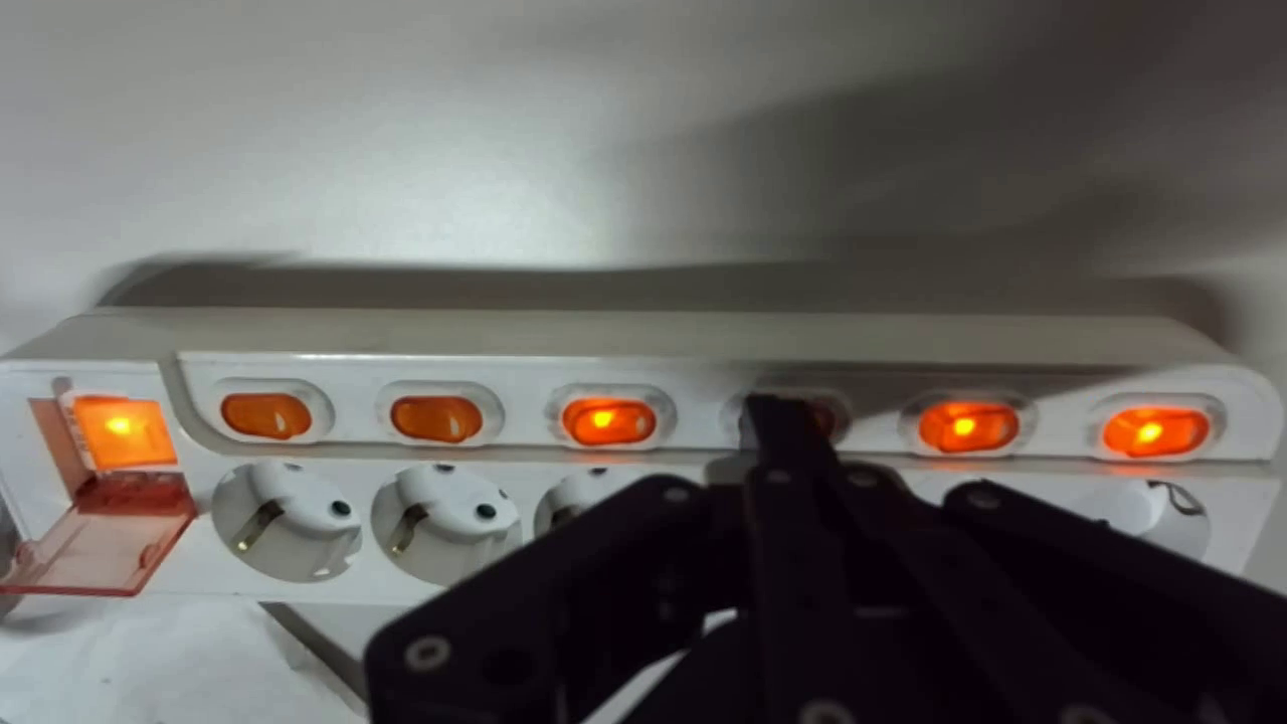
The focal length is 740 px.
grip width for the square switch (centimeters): 2
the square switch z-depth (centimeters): 19
